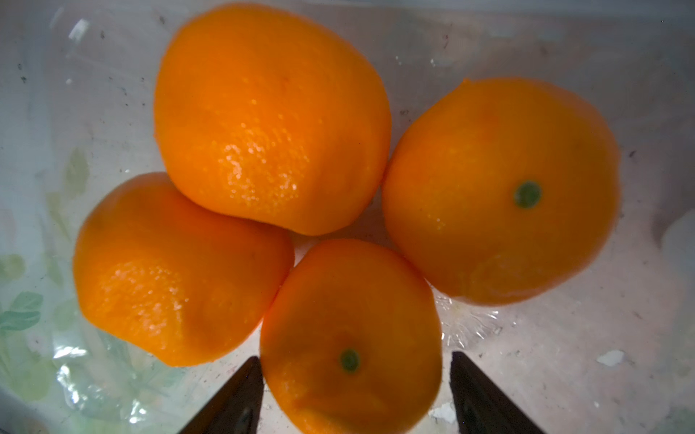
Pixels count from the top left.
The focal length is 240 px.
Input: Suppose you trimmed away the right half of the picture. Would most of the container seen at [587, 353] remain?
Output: no
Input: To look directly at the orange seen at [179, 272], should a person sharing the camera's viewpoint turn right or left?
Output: left
